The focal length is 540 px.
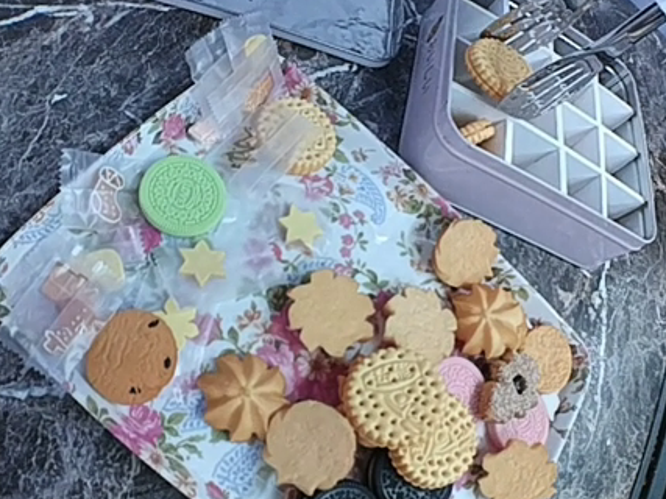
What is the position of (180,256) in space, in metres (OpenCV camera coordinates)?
(-0.073, 0.003, 0.249)

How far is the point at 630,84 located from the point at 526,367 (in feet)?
0.905

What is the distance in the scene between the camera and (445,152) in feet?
0.958

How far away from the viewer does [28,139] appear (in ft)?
0.809

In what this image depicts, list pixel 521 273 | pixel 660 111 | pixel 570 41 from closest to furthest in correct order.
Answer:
pixel 521 273
pixel 570 41
pixel 660 111

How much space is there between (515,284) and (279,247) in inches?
5.79

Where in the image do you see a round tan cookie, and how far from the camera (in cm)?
(492,66), 30.0 cm

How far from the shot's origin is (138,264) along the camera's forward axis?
0.240 m

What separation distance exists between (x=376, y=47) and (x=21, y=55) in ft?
0.760

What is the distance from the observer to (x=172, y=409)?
0.227m

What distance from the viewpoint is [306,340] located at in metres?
0.248

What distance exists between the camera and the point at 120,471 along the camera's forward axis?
0.694 ft

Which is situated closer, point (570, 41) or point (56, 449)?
point (56, 449)

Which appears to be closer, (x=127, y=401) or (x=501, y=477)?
(x=127, y=401)

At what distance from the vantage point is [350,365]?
0.267m

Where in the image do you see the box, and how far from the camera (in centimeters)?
(504, 198), 31.4 centimeters

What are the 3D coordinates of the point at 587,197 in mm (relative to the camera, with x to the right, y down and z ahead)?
(170, -37, 331)

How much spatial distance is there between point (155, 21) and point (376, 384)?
25.0cm

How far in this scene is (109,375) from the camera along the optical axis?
0.216 m
